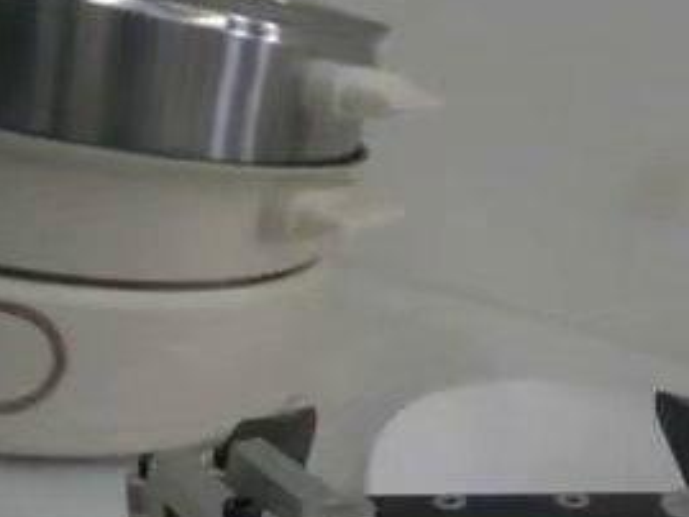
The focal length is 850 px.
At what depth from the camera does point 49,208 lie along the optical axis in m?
0.35

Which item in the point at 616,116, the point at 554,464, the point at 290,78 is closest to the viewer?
the point at 290,78

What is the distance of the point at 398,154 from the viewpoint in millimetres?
757

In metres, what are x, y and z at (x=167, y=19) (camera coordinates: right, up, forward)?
(-0.068, 0.094, 0.340)

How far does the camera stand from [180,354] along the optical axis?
1.296 feet

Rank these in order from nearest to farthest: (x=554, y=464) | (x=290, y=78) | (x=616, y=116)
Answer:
(x=290, y=78)
(x=554, y=464)
(x=616, y=116)

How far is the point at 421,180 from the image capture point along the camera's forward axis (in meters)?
0.76

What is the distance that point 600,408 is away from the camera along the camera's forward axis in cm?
52.0

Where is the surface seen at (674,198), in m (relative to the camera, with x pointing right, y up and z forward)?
(0.285, 0.052, 0.697)

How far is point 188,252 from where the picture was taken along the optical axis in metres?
0.38

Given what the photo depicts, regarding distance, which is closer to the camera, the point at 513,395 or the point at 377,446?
the point at 377,446

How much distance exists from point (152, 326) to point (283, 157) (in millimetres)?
94

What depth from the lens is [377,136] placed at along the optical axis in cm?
75.8

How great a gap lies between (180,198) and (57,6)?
88 mm

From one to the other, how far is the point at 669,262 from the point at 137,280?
0.50 metres

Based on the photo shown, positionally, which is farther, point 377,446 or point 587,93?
point 587,93

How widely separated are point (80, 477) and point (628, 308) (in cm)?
49.5

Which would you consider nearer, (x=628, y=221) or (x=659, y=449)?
(x=659, y=449)

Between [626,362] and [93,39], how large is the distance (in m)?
0.50

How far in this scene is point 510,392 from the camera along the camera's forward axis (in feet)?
1.66

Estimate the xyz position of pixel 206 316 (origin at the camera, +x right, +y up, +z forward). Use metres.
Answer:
(-0.061, -0.026, 0.397)

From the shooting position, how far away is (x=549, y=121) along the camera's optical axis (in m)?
0.71

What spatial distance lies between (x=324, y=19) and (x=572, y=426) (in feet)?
0.92
